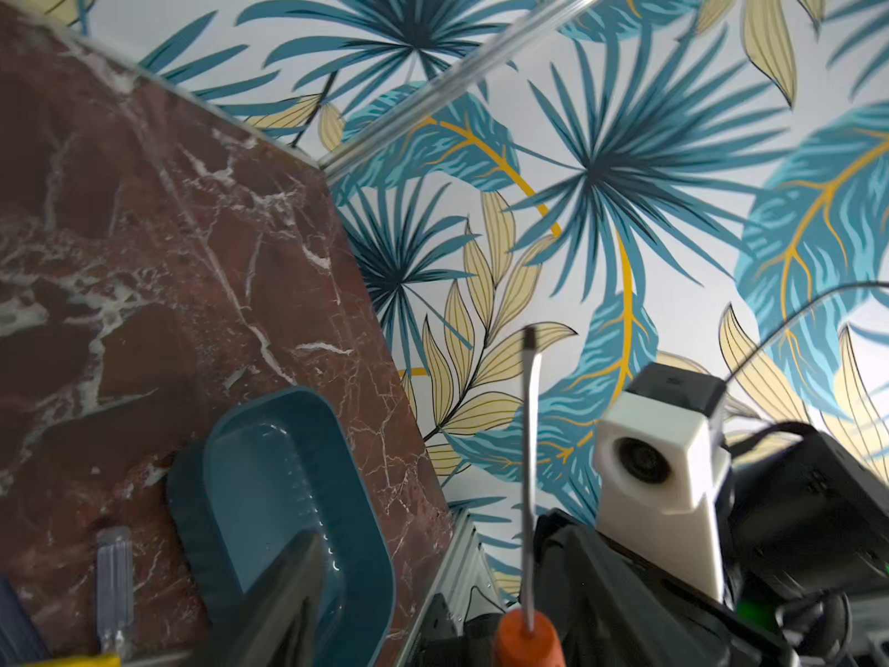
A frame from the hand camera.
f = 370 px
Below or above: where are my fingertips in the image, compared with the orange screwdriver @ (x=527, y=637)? above
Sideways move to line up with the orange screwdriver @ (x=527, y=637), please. 0.021 m to the right
